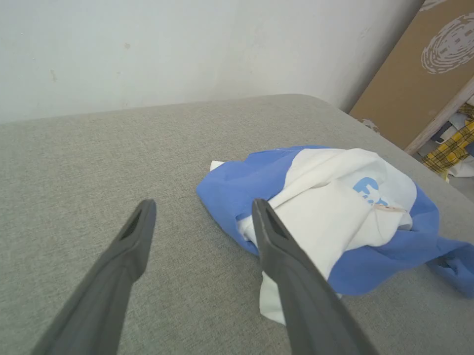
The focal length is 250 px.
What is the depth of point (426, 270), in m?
0.24
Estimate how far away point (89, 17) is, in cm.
36.6
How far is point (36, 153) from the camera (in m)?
0.25
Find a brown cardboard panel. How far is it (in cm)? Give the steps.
Pixel: (436, 59)
Opposite edges: (408, 28), (467, 82)
Size in pixels = √((467 − 408)² + (82 − 28)²) = 80 px
Actual size ≈ 23.1 cm
Distance = focal length × actual size / size in pixels = 250 × 23.1 / 80 = 72.2 cm
